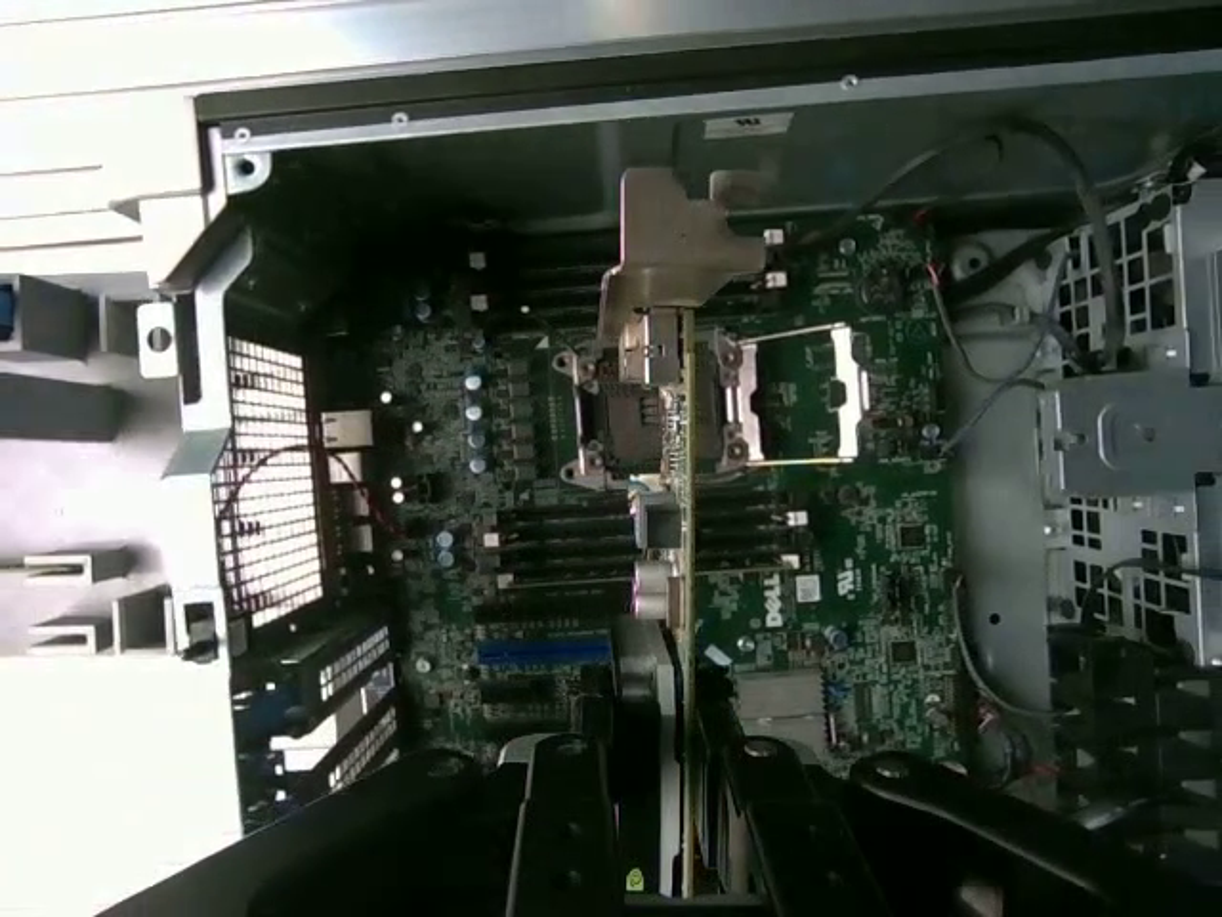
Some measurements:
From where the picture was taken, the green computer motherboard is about 37.6cm away.
